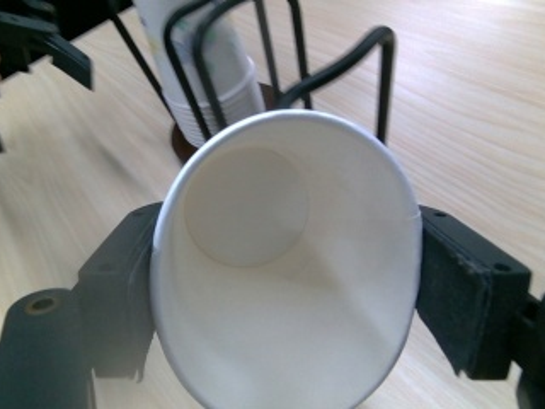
Q: Which has the larger depth value, the spot at pixel (19, 319) or the spot at pixel (169, 118)?
A: I'd go with the spot at pixel (169, 118).
Q: Measured from the camera, is the spot at pixel (476, 118) farther than the spot at pixel (351, 132)?
A: Yes
Q: The spot at pixel (57, 285) is how far from the camera?
A: That's 10.1 inches.
Q: Determine whether the spot at pixel (530, 79) is located at a distance greater than 26 inches from the camera.
A: No
Q: How far into the scene is the spot at pixel (503, 138), counting from the camera?
A: I'd say 10.4 inches.
Q: Distance, the spot at pixel (503, 138) to the spot at pixel (351, 132)?
A: Somewhere around 9.2 inches.
